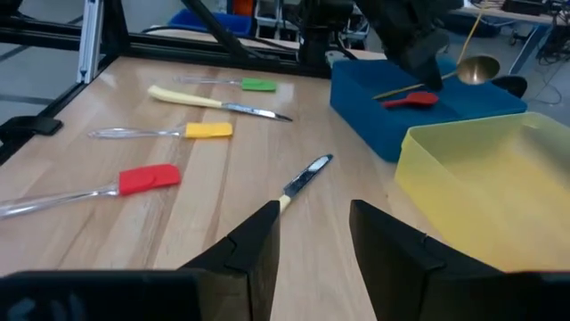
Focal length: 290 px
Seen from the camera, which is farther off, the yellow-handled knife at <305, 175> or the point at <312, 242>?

yellow-handled knife at <305, 175>

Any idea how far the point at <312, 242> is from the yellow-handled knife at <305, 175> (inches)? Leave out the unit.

3.6

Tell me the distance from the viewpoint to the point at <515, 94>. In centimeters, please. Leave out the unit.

60.3

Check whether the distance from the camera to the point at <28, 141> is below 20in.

yes

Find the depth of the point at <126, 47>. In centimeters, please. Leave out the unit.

51.6

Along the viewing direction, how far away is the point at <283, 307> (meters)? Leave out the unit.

0.229

